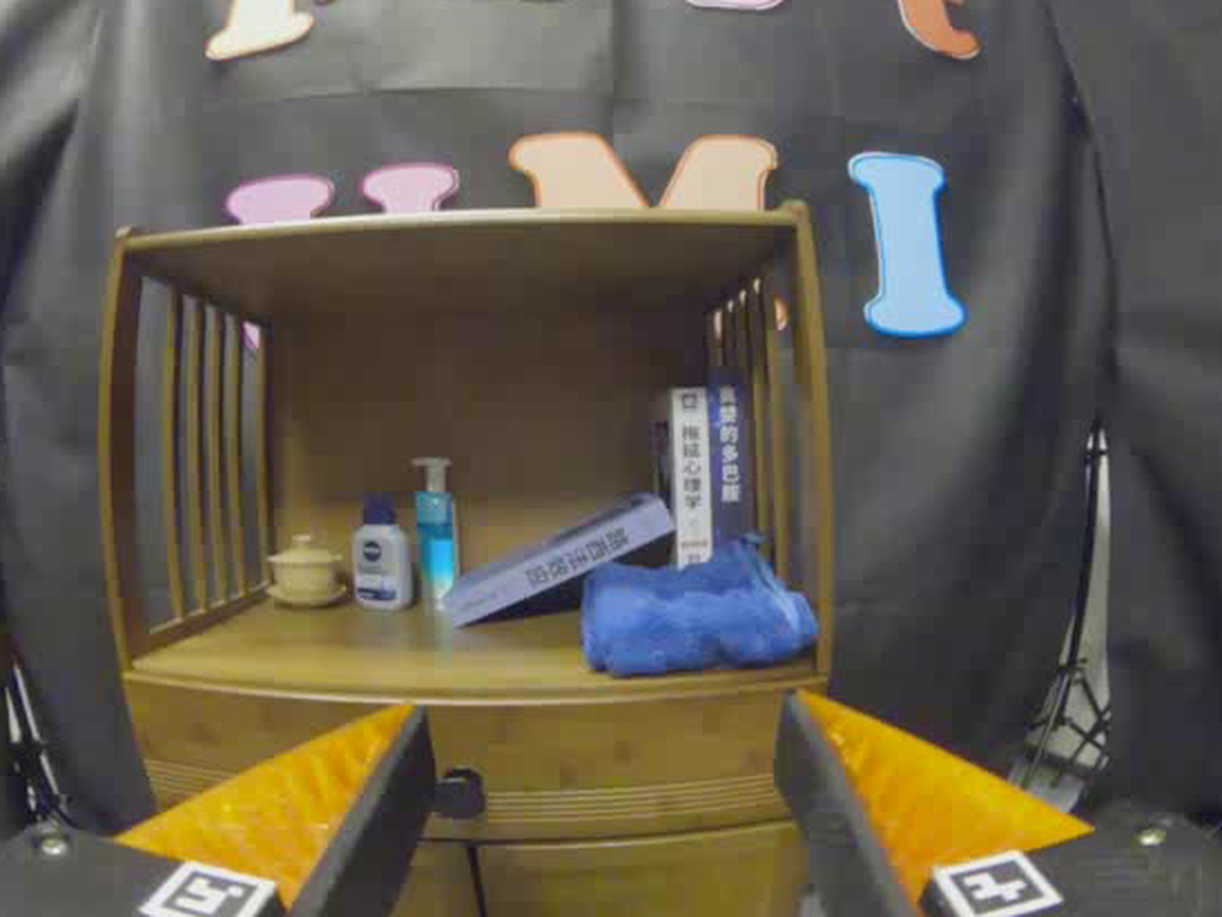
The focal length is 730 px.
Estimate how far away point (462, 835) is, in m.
0.47
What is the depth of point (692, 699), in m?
0.49
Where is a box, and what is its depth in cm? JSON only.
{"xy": [600, 538], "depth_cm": 68.6}
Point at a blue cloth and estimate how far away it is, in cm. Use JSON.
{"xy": [699, 616], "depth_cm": 51.6}
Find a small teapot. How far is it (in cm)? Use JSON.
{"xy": [302, 572], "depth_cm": 73.7}
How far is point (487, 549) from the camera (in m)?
0.86
